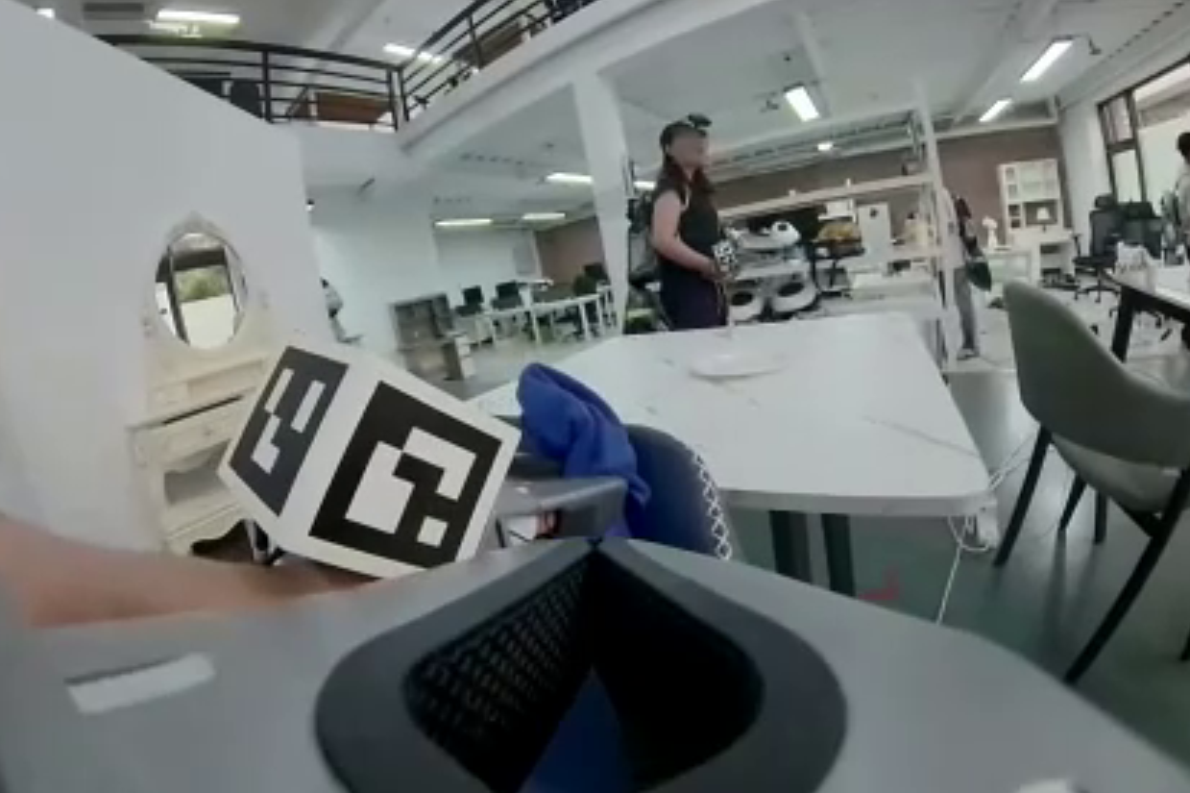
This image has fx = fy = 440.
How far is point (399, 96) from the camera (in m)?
4.27
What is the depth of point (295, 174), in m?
2.10
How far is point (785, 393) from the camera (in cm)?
49.0
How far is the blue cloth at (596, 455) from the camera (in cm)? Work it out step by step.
True size ~ 11.6 cm
Edge pixels: (520, 377), (644, 505)
Size in pixels = sqrt((644 - 520)**2 + (505 - 377)**2) = 178 px
Distance = focal length * true size / size in pixels = 440 * 11.6 / 178 = 28.7 cm
